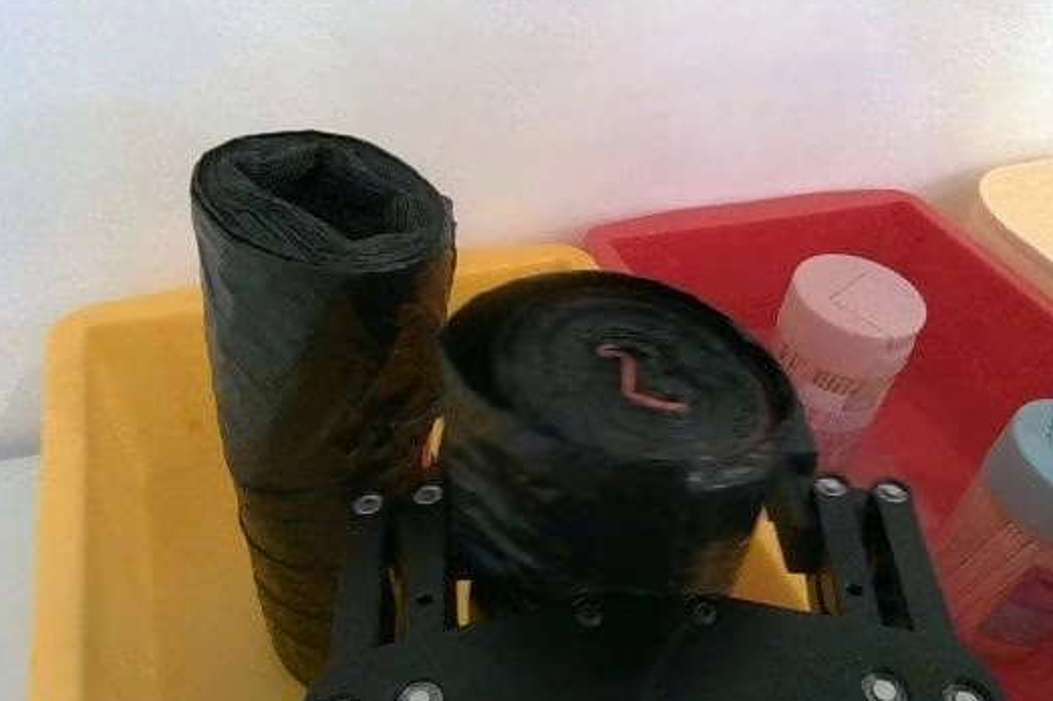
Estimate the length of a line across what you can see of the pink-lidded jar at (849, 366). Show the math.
Physical span ≈ 4.9 cm
Edge pixels: (776, 333), (890, 384)
Apparent span = √((890 - 776)² + (384 - 333)²) = 125 px
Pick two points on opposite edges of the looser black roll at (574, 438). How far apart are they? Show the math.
Physical span ≈ 6.2 cm
Edge pixels: (444, 450), (801, 418)
Apparent span = √((801 - 444)² + (450 - 418)²) = 358 px
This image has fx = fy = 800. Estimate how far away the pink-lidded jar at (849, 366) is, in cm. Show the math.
Distance = focal length × physical span / apparent span = 800 × 4.9 / 125 = 31.4 cm
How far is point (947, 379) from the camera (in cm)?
39.4
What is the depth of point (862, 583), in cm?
14.2
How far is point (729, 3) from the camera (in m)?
0.297
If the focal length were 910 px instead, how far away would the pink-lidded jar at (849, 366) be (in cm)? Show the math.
Distance = focal length × physical span / apparent span = 910 × 4.9 / 125 = 35.7 cm
